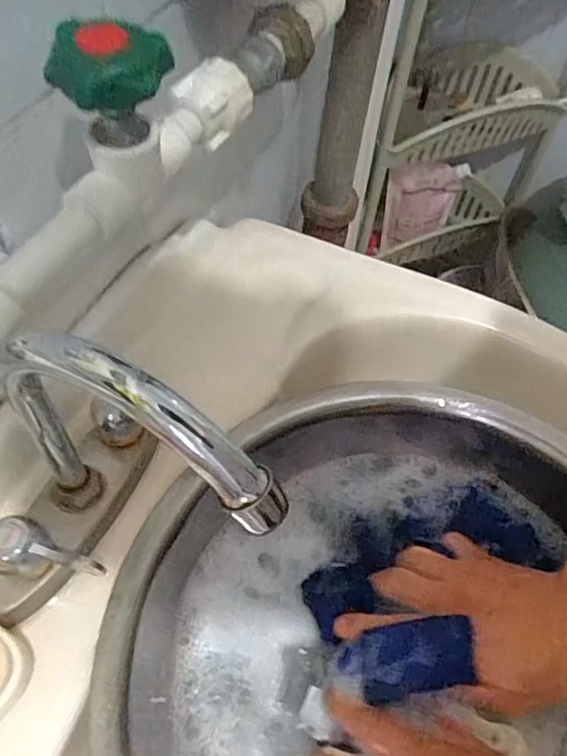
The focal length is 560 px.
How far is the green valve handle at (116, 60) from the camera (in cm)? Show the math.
Endpoints: (43, 67), (174, 67)
True span ≈ 5.8 cm
Apparent span = 174 − 43 = 131 px
Distance from the camera = focal length × true span ÷ apparent span = 560 × 5.8 ÷ 131 = 24.8 cm
